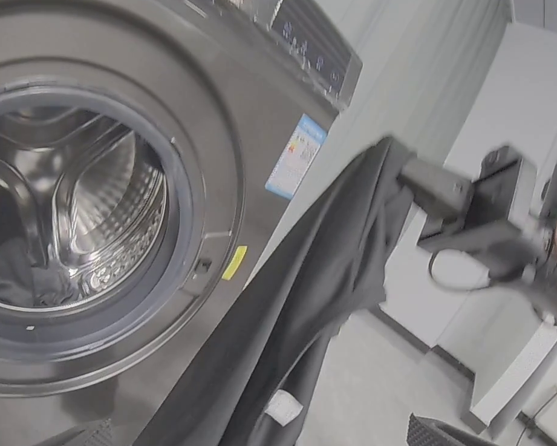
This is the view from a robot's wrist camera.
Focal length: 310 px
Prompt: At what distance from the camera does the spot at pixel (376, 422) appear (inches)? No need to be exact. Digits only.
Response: 41

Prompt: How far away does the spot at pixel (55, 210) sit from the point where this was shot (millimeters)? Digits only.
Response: 498

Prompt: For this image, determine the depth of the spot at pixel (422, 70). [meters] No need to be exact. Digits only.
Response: 1.59

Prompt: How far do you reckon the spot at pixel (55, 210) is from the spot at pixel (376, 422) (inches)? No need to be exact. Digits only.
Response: 49

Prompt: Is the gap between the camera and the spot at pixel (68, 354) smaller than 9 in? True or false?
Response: False.

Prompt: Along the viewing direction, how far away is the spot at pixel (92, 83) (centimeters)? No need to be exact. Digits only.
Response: 24

